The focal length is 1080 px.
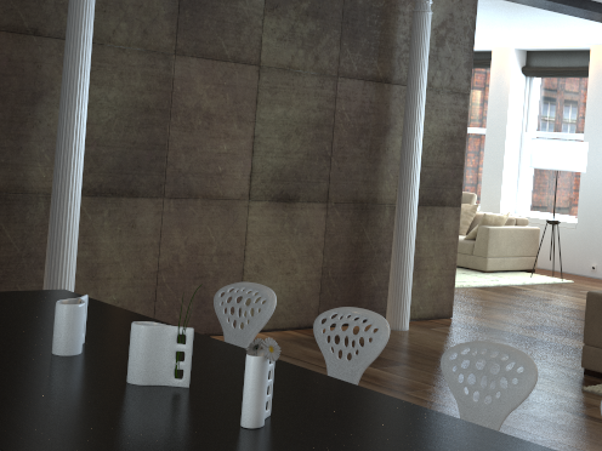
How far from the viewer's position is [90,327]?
410cm

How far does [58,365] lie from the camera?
345 centimetres

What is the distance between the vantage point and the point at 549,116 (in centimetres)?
1467

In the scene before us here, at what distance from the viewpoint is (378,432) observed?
288 cm

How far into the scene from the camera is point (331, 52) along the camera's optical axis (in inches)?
332

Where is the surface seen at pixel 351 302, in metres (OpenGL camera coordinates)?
(0.41, -0.62, -8.84)

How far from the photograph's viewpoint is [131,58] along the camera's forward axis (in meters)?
7.38

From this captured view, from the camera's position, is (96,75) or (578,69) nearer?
(96,75)

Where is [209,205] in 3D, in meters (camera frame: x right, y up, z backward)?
(-0.65, 0.15, -7.90)

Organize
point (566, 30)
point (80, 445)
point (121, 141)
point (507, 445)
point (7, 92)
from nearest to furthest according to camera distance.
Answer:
1. point (80, 445)
2. point (507, 445)
3. point (7, 92)
4. point (121, 141)
5. point (566, 30)

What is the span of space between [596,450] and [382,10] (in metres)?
4.40

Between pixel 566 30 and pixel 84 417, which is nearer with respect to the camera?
pixel 84 417

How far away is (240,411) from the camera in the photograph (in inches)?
119

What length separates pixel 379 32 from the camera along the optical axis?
8.69m

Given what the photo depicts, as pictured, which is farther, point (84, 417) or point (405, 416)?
point (405, 416)

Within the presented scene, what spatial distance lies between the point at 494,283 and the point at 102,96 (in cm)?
625

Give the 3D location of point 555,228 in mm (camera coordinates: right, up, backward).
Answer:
(3382, -49, -14124)

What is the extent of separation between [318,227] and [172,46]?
1.90 m

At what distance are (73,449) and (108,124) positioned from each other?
4.95m

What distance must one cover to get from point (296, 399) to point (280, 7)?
534cm

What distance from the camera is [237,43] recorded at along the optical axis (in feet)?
25.9

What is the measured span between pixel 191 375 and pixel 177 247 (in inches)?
173

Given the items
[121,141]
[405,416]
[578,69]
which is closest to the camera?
[405,416]
